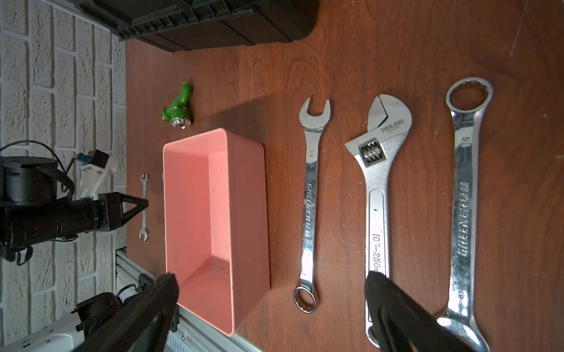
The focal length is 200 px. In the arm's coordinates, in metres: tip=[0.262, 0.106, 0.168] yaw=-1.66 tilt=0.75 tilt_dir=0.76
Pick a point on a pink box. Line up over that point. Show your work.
Pink box: at (216, 225)
Where the gripper would land: (356, 223)
Offset right in the image ≈ -0.249 m
Offset up in the image ≈ -0.038 m
Image right, in the arm's axes = (cos(yaw), sin(yaw)) = (cos(-1.66), sin(-1.66)) = (-0.089, -0.996)
Image up, in the arm's axes = (-sin(yaw), cos(yaw)) = (0.996, -0.089)
Move = offset right × image right + offset up × image up = -0.249 × (-0.089, -0.996) + (-0.038) × (0.996, -0.089) = (-0.016, 0.251) m
Target = tip + move = (0.262, 0.106) + (-0.016, 0.251) = (0.246, 0.357) m
Length of the move = √((-0.016)² + 0.251²) = 0.252 m
Lined up before moving (within 0.02 m)? 0.252 ≥ 0.02, so no
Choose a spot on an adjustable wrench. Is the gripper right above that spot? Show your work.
Adjustable wrench: at (374, 147)
Where the gripper would land: (356, 223)
Offset right in the image ≈ 0.020 m
Offset up in the image ≈ 0.078 m
Image right, in the arm's axes = (cos(yaw), sin(yaw)) = (cos(-1.66), sin(-1.66)) = (-0.089, -0.996)
Image up, in the arm's axes = (-sin(yaw), cos(yaw)) = (0.996, -0.089)
Move = offset right × image right + offset up × image up = 0.020 × (-0.089, -0.996) + 0.078 × (0.996, -0.089) = (0.076, -0.027) m
Target = tip + move = (0.262, 0.106) + (0.076, -0.027) = (0.338, 0.079) m
Length of the move = √(0.076² + (-0.027)²) = 0.081 m
Lined up (within 0.02 m)? 0.081 ≥ 0.02, so no
